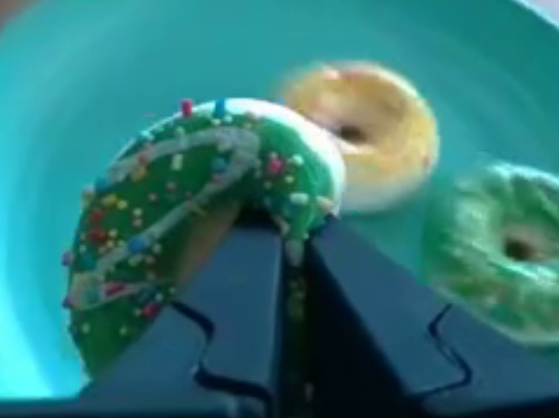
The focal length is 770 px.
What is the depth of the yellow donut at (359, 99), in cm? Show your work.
True size ≈ 4.4 cm
Edges: (335, 65), (406, 194)
Apparent size = sqrt((406 - 335)^2 + (194 - 65)^2) = 147 px
Depth = focal length * true size / apparent size = 770 * 4.4 / 147 = 23.0 cm
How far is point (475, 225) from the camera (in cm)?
19.6
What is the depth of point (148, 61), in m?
0.246
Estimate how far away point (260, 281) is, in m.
0.081
